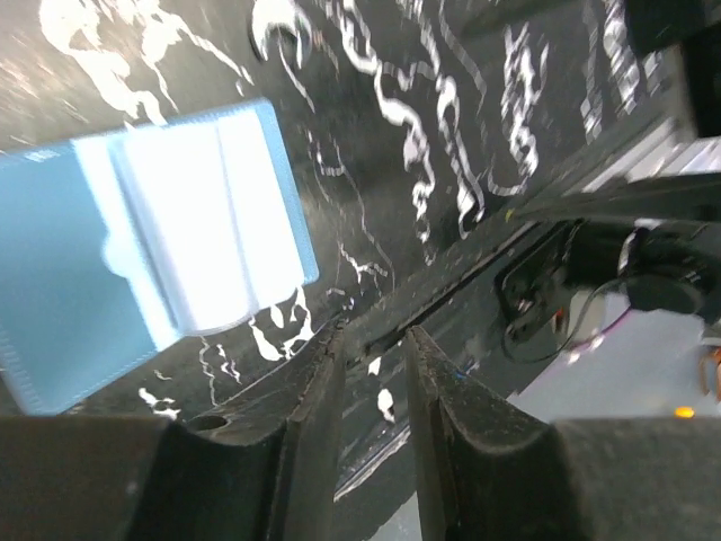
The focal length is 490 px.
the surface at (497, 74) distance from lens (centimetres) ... 36
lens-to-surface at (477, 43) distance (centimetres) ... 34
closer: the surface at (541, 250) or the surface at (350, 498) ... surface at (350, 498)
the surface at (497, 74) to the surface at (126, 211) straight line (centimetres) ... 27
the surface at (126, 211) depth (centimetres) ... 23
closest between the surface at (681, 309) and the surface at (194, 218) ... surface at (194, 218)
